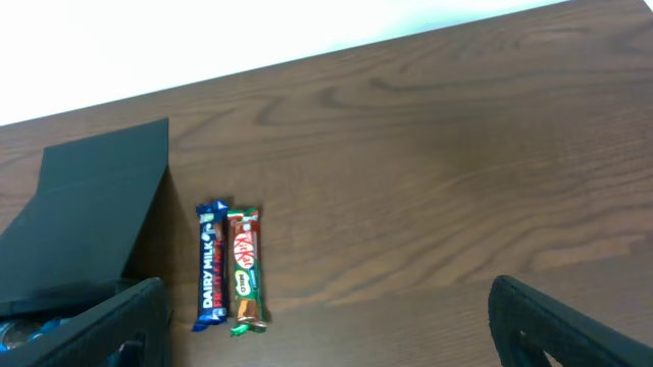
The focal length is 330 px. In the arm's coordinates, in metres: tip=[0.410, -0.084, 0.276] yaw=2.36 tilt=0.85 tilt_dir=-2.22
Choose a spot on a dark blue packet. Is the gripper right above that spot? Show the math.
Dark blue packet: at (211, 212)
Going straight down, the gripper lands at: (362, 321)
Gap right in the picture ≈ -0.178 m
Gap up in the picture ≈ 0.122 m
Picture right, in the arm's axes = (cos(yaw), sin(yaw)) = (cos(2.36), sin(2.36)) = (-0.710, 0.704)
Picture up, in the arm's axes = (-sin(yaw), cos(yaw)) = (-0.704, -0.710)
Move = gap right * picture right + gap up * picture up = -0.178 * (-0.710, 0.704) + 0.122 * (-0.704, -0.710) = (0.040, -0.212) m
Target = tip + move = (0.410, -0.084) + (0.040, -0.212) = (0.450, -0.296) m
Distance to move = sqrt(0.040^2 + (-0.212)^2) = 0.216 m
Lined up (within 0.02 m)? 0.216 >= 0.02, so no
